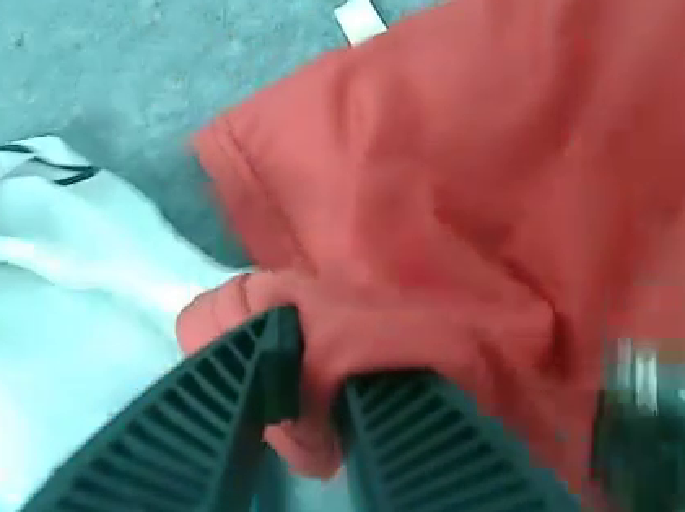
1. Seen from the camera, which is farther off, point (474,433) or the white shirt at (21,306)?
the white shirt at (21,306)
2. From the camera, how far is point (173,112), in inches?
about 11.8 inches
3. How far off is point (189,441) from whoever took this picture, in inches?
about 3.9 inches
4. Do you think point (137,247) or point (90,488) is closer to the camera?
point (90,488)
